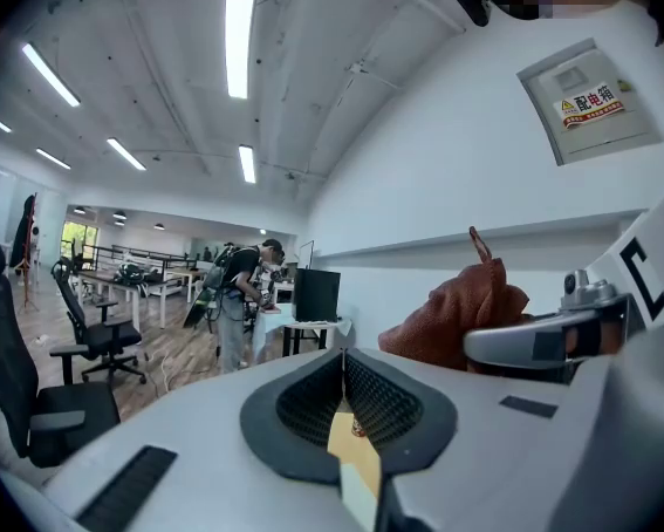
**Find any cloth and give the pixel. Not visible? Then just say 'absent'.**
459,311

